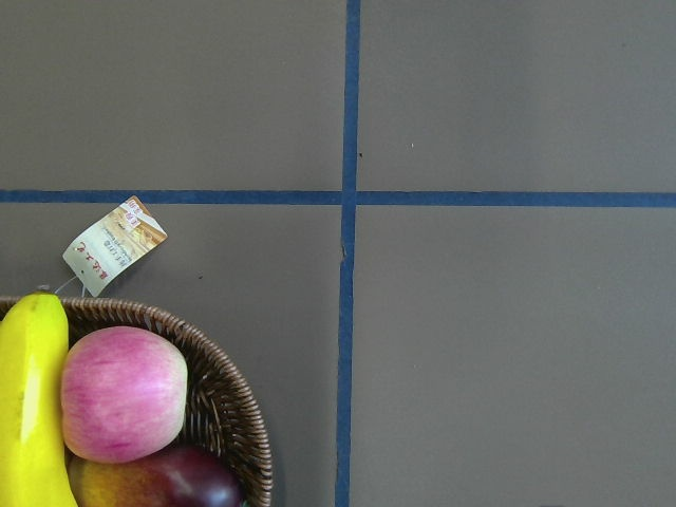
Q1. Range to the paper tag @ (x=114, y=244) (centimeters)? Answer in a sentence.
A1. The camera's distance to the paper tag @ (x=114, y=244) comes out to 36.5 centimetres.

Q2. Range to the point at (x=194, y=454) (centimeters)? Answer in a sentence.
A2. The camera's distance to the point at (x=194, y=454) comes out to 32.4 centimetres.

Q3. Range to the dark purple fruit @ (x=181, y=480) (centimeters)? Answer in a sentence.
A3. The camera's distance to the dark purple fruit @ (x=181, y=480) comes out to 30.7 centimetres.

Q4. Range to the point at (x=93, y=41) (centimeters)? Answer in a sentence.
A4. The camera's distance to the point at (x=93, y=41) comes out to 37.8 centimetres.

Q5. Range to the point at (x=202, y=97) (centimeters)? Answer in a sentence.
A5. The camera's distance to the point at (x=202, y=97) comes out to 36.9 centimetres.

